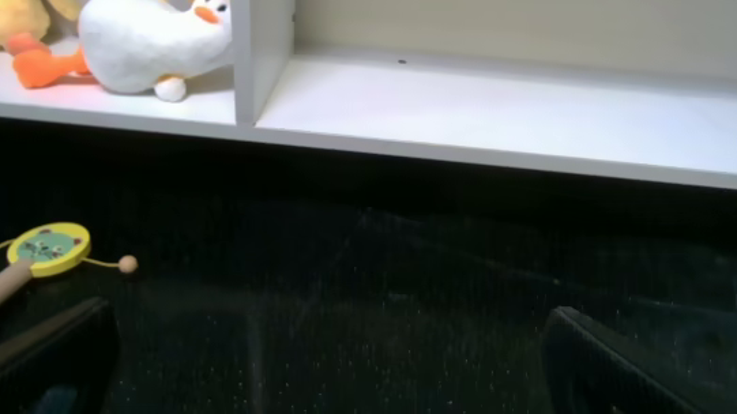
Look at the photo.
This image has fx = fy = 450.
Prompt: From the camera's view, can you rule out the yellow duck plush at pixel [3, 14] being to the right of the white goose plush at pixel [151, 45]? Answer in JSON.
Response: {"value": "yes"}

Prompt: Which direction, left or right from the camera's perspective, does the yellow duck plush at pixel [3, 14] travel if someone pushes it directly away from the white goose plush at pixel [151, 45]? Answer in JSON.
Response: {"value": "left"}

